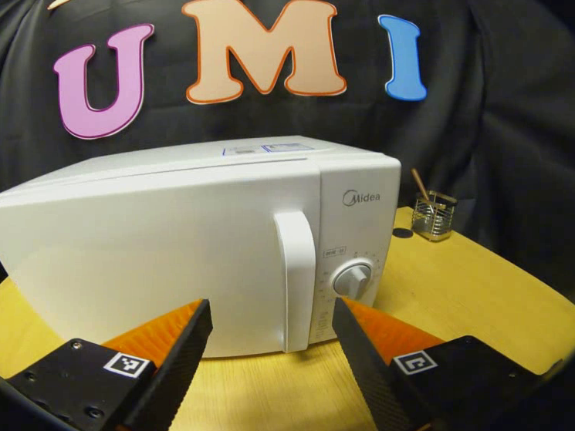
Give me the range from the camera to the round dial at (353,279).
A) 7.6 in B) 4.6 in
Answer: A
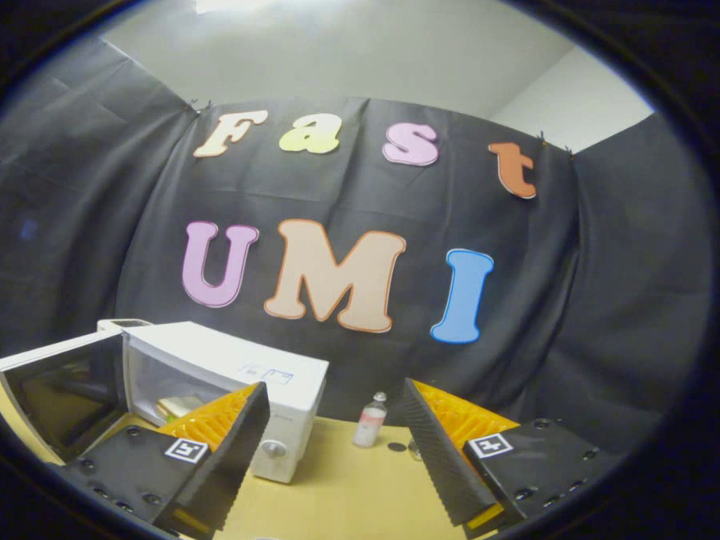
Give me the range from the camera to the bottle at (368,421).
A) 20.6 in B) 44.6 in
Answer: A
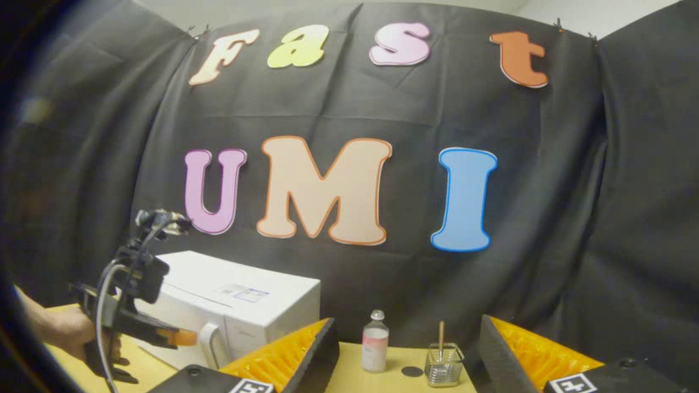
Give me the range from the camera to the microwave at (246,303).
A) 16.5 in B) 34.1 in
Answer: A
